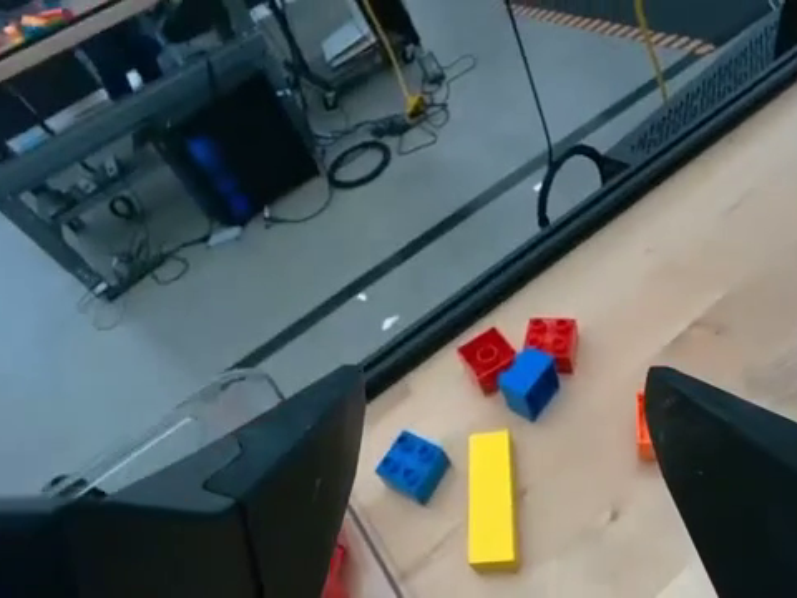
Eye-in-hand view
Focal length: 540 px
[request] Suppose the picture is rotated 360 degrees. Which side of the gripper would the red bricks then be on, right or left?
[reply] right
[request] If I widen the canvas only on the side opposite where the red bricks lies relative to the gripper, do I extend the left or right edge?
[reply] left
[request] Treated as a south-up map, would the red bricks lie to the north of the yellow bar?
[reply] no
